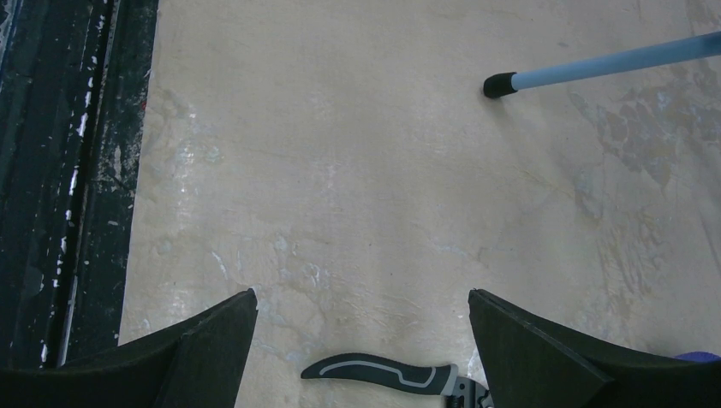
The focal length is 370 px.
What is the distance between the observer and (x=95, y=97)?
289mm

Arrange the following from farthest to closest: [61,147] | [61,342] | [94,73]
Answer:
[94,73] → [61,147] → [61,342]

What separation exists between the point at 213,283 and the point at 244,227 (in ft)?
0.15

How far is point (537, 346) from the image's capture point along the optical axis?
0.09 metres

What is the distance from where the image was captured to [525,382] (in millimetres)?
94

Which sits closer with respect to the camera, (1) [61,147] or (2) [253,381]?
(2) [253,381]

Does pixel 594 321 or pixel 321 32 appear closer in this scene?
pixel 594 321

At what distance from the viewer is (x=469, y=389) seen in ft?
0.82

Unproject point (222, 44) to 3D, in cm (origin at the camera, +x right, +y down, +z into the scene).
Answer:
(-11.7, -13.6, 31.6)

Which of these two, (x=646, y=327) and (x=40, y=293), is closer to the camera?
(x=40, y=293)

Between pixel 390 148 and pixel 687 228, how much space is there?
26.6cm

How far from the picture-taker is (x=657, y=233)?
0.31 meters

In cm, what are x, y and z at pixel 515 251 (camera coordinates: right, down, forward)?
(12.2, 3.8, 28.9)

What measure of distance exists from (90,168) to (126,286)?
94 millimetres

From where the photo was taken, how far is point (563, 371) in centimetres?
7.6

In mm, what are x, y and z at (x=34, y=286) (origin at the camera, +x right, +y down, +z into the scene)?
(-214, 54, 245)

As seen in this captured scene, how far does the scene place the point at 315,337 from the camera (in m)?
0.26

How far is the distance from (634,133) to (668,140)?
0.04 meters

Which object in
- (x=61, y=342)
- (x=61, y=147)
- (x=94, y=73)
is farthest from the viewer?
(x=94, y=73)

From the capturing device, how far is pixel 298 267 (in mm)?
269

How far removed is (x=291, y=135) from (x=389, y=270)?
131 mm

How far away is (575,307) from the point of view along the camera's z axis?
0.28 meters

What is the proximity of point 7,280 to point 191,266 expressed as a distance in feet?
0.37
